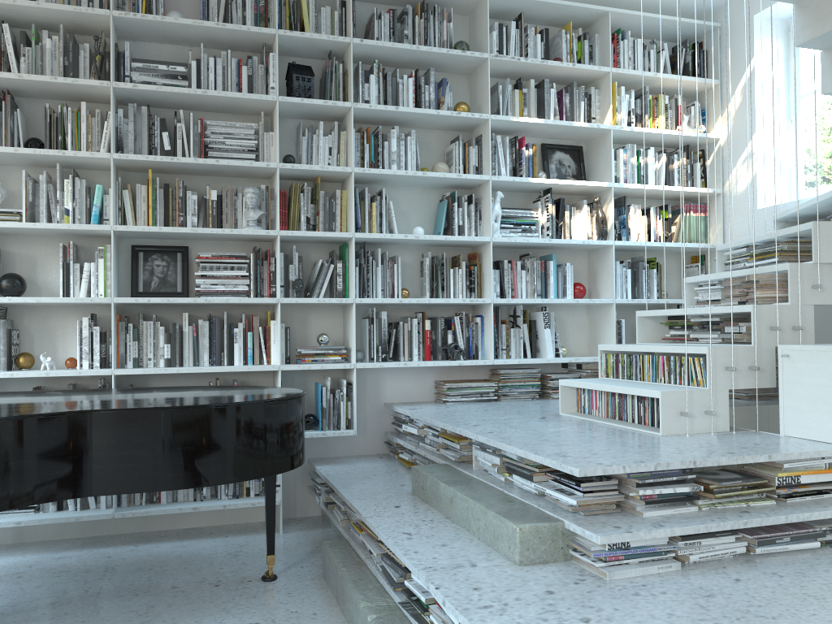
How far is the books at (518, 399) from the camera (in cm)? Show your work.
Edge pixels: (498, 400), (538, 399)
True size ≈ 25.2 cm
Size in the image = √((538 - 498)² + (400 - 399)²) = 40 px
Focal length ≈ 720 px
Depth = focal length · true size / size in the image = 720 · 25.2 / 40 = 453.6 cm
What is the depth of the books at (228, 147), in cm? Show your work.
Edge pixels: (207, 146), (256, 146)
True size ≈ 27.7 cm
Size in the image = 256 - 207 = 49 px
Depth = focal length · true size / size in the image = 720 · 27.7 / 49 = 407.0 cm
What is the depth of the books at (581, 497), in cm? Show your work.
Edge pixels: (544, 490), (623, 496)
True size ≈ 26.9 cm
Size in the image = √((623 - 544)² + (496 - 490)²) = 79 px
Depth = focal length · true size / size in the image = 720 · 26.9 / 79 = 245.2 cm
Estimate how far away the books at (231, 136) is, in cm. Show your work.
Edge pixels: (207, 135), (255, 136)
True size ≈ 26.6 cm
Size in the image = √((255 - 207)² + (136 - 135)²) = 48 px
Depth = focal length · true size / size in the image = 720 · 26.6 / 48 = 399.0 cm
